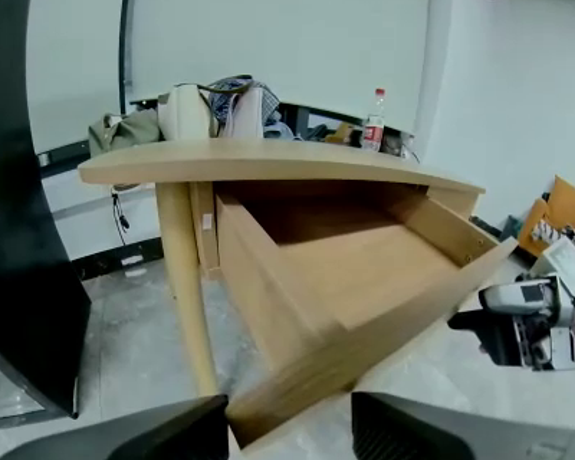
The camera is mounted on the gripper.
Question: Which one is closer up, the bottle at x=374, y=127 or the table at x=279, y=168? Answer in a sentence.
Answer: The table is closer.

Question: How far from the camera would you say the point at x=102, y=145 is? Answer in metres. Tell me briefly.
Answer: Close to 0.567 meters.

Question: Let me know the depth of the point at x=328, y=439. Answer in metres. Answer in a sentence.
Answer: I'd say 0.286 meters.

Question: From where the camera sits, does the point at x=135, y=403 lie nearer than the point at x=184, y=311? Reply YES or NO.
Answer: NO

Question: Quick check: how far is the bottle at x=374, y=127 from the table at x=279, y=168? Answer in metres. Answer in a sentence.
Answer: It's about 0.718 meters.

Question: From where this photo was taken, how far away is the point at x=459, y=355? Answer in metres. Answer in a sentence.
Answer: That's 0.477 meters.

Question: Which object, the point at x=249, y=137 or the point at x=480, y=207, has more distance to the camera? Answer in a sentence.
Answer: The point at x=480, y=207 is deeper.

